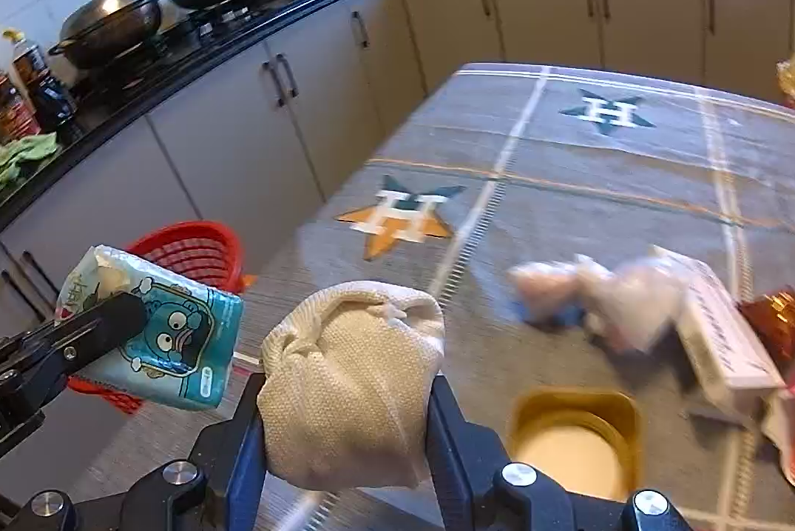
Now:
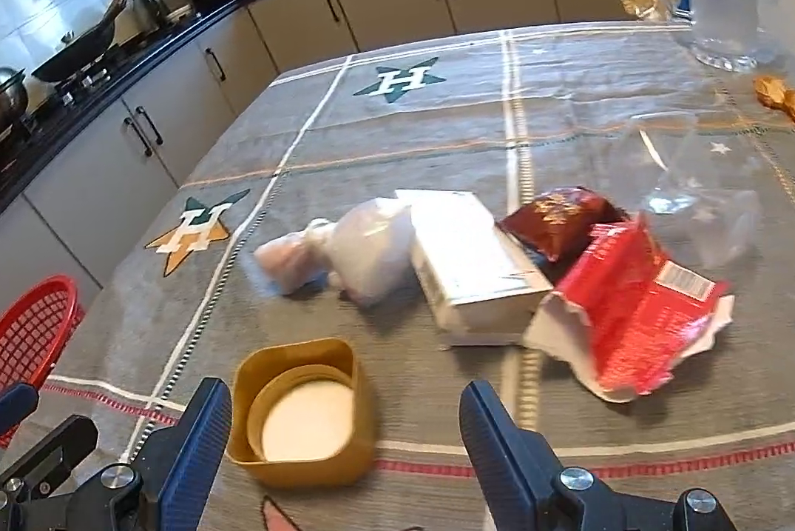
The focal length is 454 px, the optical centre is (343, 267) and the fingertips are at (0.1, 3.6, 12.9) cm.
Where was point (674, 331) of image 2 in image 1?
out of view
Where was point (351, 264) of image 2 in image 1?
[638, 319]
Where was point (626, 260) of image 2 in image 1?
out of view
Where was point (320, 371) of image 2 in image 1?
[584, 418]
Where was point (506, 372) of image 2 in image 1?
[730, 447]
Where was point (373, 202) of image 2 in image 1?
[653, 259]
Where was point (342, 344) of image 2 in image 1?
[621, 400]
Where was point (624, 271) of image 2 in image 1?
out of view
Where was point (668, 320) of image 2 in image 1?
out of view
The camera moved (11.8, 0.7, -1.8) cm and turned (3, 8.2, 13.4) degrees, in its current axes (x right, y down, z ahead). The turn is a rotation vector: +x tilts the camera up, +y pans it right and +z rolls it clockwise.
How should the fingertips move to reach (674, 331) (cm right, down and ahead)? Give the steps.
Same point in image 1: out of view, so can't triangulate
Depth by eye: about 16.6 cm
Right of the camera: about 15.1 cm
Down from the camera: about 2.9 cm
From the fingertips = (right, down, depth) - fingertips = (15.1, 2.9, 16.6) - (0.1, 3.6, 12.9) = (15.0, -0.7, 3.7) cm
Between the fingers? no
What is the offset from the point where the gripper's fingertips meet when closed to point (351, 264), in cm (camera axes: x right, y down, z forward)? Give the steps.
Same point in image 1: (638, 319)
Lens distortion: too large to triangulate
Depth by eye: about 23.0 cm
Right of the camera = (x - centre x) * depth / focal length = (351 - 343) * 23.0 / 454 = 0.4 cm
Down from the camera = (y - centre y) * depth / focal length = (264 - 267) * 23.0 / 454 = -0.2 cm
From the fingertips = (right, down, depth) - fingertips = (0.4, -0.2, 23.0) - (0.1, 3.6, 12.9) = (0.3, -3.8, 10.1) cm
Between the fingers? no
